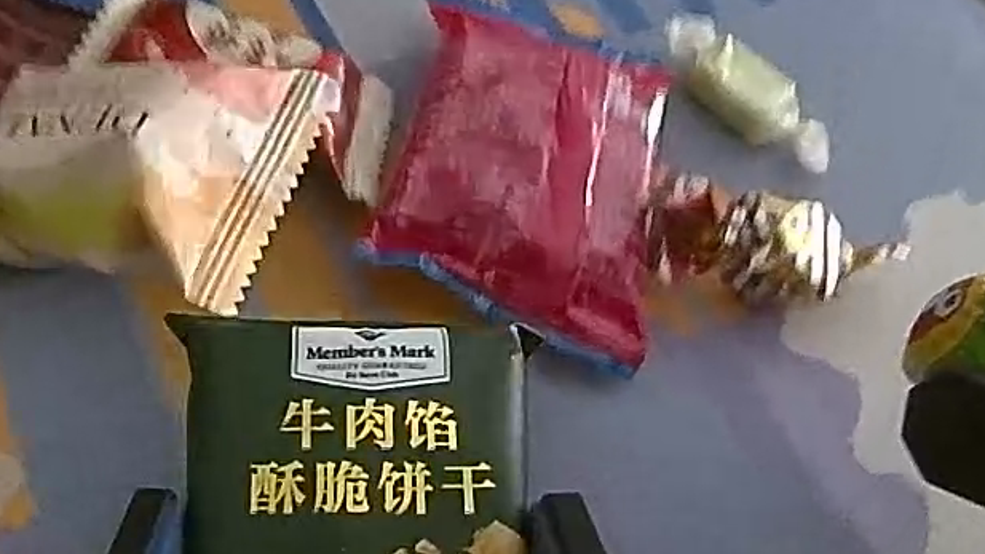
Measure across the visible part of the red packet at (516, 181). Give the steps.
True span ≈ 4.9 cm
Opposite edges: (396, 145), (648, 221)
Span in pixels = √((648 - 396)² + (221 - 145)²) = 263 px
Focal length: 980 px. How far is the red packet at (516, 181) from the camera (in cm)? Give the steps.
Distance from the camera = focal length × true span / span in pixels = 980 × 4.9 / 263 = 18.3 cm
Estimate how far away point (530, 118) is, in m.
0.18
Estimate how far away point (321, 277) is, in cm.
17.6
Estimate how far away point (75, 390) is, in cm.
15.8
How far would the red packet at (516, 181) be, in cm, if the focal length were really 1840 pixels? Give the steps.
Distance from the camera = focal length × true span / span in pixels = 1840 × 4.9 / 263 = 34.3 cm
